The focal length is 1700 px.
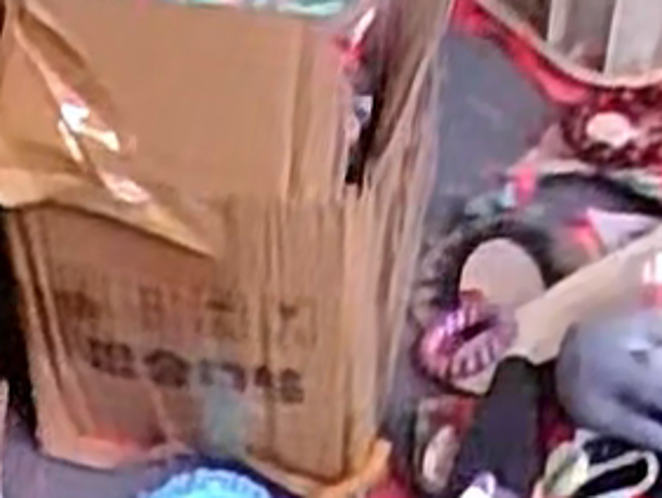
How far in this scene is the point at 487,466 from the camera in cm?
78.5

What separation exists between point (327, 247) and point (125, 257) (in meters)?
0.084

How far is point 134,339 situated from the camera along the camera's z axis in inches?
29.46

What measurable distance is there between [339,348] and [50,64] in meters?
0.175

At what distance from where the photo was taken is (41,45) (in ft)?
2.190

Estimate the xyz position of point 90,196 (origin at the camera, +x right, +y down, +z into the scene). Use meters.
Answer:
(-0.097, -0.021, 0.683)

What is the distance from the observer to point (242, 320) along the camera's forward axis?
2.364 feet

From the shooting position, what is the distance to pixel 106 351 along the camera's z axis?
76.5 cm

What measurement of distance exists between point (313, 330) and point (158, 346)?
0.074 meters

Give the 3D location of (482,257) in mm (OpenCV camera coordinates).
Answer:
(80, 4, 926)

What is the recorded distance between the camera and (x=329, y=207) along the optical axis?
673mm

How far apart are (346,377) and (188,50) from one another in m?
0.170

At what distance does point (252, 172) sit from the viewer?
672 mm

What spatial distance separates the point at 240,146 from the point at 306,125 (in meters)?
0.028

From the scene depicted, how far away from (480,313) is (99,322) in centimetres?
22.9

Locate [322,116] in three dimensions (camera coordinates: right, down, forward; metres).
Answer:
(-0.003, -0.051, 0.659)

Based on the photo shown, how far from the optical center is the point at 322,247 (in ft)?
2.257

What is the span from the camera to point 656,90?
3.406ft

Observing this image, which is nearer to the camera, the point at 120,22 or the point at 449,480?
the point at 120,22
